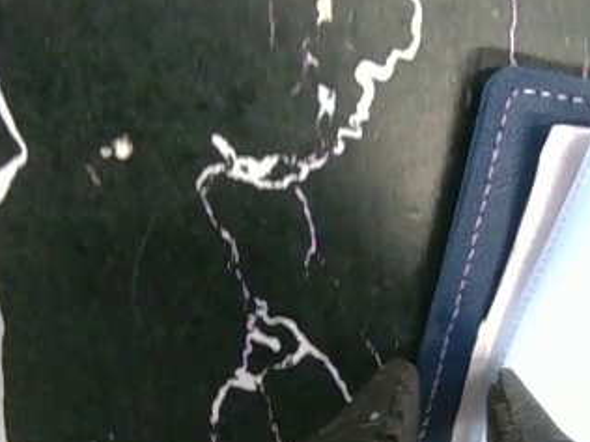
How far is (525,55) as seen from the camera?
0.131 m

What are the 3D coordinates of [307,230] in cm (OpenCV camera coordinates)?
(0.3, 0.2, 13.8)

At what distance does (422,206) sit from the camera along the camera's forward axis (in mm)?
138

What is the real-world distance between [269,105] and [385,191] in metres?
0.024

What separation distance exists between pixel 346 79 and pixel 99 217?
44mm

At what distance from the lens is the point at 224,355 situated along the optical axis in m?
0.145

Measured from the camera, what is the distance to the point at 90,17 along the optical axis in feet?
0.411

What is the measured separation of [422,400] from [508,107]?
0.056m

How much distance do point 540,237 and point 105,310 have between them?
0.075 meters

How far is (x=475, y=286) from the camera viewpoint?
0.465 feet

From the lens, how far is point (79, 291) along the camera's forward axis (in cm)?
13.9

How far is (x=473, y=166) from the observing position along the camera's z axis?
0.443 ft

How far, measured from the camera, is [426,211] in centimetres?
13.9

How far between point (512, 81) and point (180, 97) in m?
0.053

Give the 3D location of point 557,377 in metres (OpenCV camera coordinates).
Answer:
(0.050, 0.030, 0.146)

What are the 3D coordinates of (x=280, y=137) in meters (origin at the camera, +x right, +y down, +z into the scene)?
(-0.001, -0.013, 0.133)

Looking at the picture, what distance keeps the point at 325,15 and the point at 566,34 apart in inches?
1.57

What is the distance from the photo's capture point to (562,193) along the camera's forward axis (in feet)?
0.445
